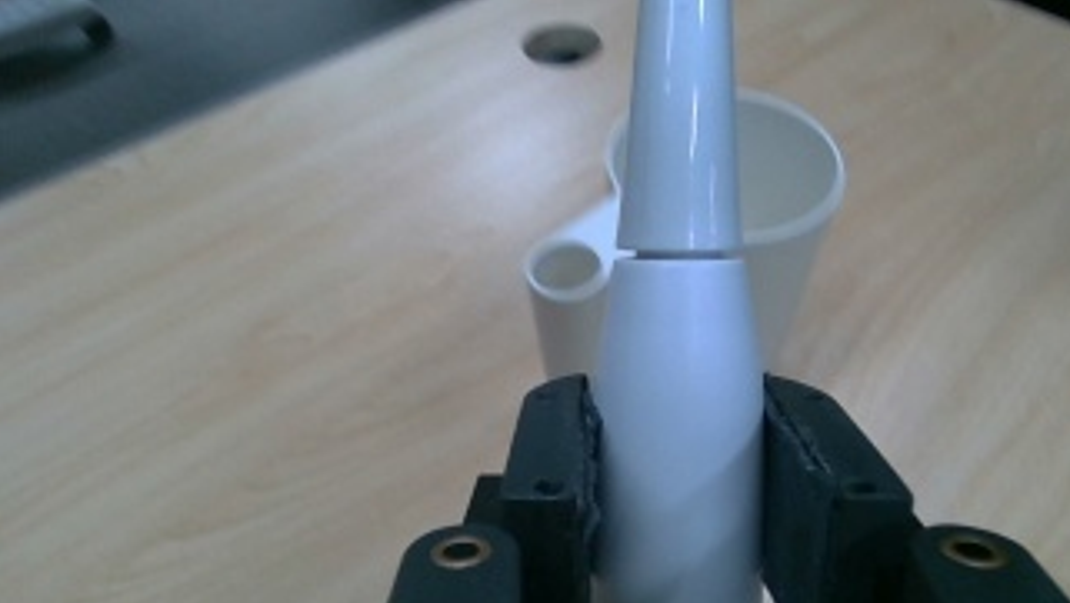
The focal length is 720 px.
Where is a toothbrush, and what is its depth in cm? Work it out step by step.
Location: (678, 378)
Edge pixels: (594, 395), (761, 397)
Apparent span = √((761 - 594)² + (397 - 395)²) = 167 px
True span ≈ 2.2 cm
Distance = focal length · true span / apparent span = 720 · 2.2 / 167 = 9.5 cm
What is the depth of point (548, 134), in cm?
39.5
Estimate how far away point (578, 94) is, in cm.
41.8
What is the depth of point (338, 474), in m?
0.273
